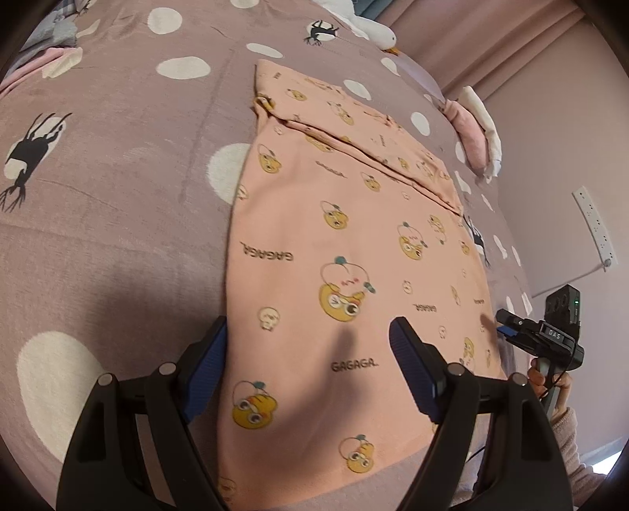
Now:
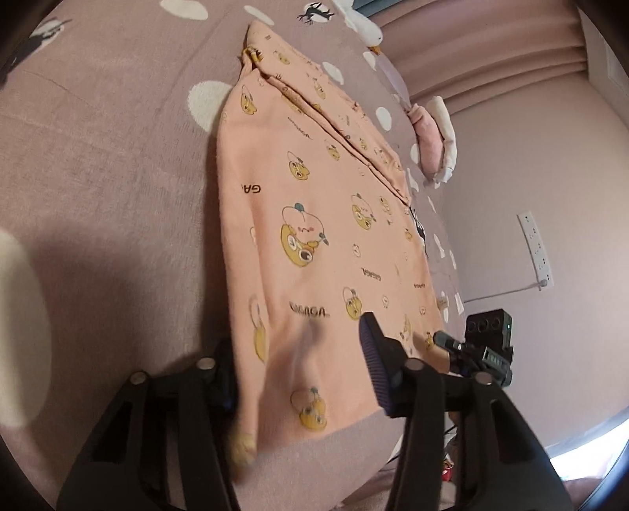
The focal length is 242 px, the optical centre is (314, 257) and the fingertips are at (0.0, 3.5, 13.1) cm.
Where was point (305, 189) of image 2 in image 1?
[345, 238]
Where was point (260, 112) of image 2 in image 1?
[285, 166]
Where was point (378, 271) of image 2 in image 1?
[433, 302]
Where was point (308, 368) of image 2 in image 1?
[355, 418]
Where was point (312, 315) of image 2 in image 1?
[362, 367]
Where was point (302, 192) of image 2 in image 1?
[342, 242]
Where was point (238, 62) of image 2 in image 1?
[252, 114]
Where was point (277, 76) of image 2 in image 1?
[296, 119]
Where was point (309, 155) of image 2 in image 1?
[346, 197]
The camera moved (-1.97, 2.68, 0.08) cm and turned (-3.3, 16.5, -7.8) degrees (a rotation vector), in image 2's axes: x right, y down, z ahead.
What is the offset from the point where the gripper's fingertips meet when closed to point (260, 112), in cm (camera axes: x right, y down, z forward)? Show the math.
Same point in image 1: (285, 166)
Lens distortion: too large to triangulate
Depth ≈ 16.5 cm
Right of the camera ≈ -4.3 cm
Down from the camera ≈ -11.6 cm
From the fingertips = (right, down, depth) − fingertips = (-4.3, -11.6, 16.5) − (0.0, 3.5, 13.1) = (-4.3, -15.1, 3.4) cm
If I closed now, would that point be between the fingertips? no
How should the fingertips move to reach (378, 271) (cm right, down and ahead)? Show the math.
Same point in image 1: (433, 302)
Lens distortion: too large to triangulate
Depth ≈ 23.6 cm
Right of the camera ≈ 6.4 cm
Down from the camera ≈ 1.4 cm
From the fingertips = (right, down, depth) − fingertips = (6.4, 1.4, 23.6) − (0.0, 3.5, 13.1) = (6.4, -2.1, 10.5) cm
If I closed now, would that point be between the fingertips? no
